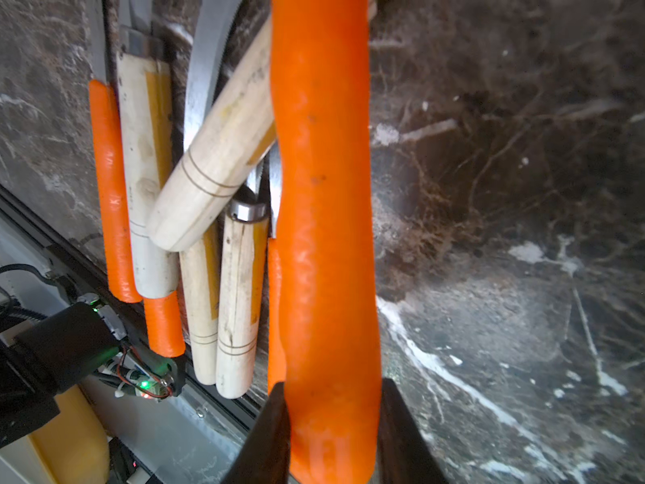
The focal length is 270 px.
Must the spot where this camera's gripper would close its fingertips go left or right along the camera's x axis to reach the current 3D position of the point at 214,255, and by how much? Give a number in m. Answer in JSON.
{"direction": "left", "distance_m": 0.069}

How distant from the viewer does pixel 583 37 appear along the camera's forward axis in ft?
0.220

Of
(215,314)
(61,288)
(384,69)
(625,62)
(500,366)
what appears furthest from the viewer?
(61,288)

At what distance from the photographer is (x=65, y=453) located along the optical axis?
0.440 meters

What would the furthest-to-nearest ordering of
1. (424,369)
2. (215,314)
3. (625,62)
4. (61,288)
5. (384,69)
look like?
(61,288) > (215,314) > (424,369) > (384,69) > (625,62)

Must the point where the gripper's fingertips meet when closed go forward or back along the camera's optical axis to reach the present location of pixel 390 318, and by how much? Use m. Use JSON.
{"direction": "forward", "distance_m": 0.037}

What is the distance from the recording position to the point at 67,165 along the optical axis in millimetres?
230

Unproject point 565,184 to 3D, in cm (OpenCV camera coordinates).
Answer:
(7.5, -1.7, 8.0)

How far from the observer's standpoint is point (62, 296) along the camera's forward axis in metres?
0.317

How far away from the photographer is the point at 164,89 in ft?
0.438

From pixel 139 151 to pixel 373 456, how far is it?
15.9 cm

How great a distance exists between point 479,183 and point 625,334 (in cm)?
6.9

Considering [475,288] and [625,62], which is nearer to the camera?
[625,62]

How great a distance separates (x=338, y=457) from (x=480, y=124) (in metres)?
0.102

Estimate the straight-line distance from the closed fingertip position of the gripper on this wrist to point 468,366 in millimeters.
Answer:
68

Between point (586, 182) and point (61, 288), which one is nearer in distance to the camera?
point (586, 182)

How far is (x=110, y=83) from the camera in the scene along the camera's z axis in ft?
0.534

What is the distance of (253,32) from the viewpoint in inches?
4.34

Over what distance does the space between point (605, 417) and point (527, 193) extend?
91 millimetres

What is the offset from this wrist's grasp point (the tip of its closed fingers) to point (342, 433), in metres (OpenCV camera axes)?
(0.000, -0.002, -0.023)

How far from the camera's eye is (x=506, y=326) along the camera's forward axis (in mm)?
106

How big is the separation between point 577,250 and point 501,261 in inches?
0.85

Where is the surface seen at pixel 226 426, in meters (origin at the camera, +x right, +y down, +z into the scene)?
(-0.094, 0.171, 0.275)

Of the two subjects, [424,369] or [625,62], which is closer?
[625,62]

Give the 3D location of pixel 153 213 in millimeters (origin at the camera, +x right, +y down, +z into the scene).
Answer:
(-77, -12, 128)

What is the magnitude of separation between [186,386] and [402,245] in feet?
0.936

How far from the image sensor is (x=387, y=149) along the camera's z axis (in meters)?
0.102
